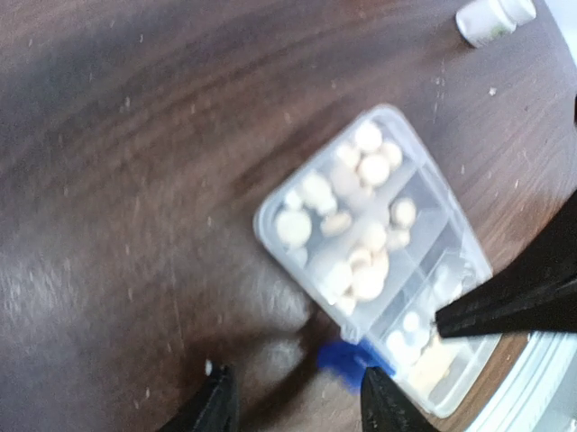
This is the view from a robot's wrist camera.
(1) Looking at this photo, what's the depth of the small white bottle at pixel (483, 20)?
Solution: approx. 13.4 cm
(2) can u tell if the small white bottle at pixel (483, 20) is left or right of gripper
Solution: right
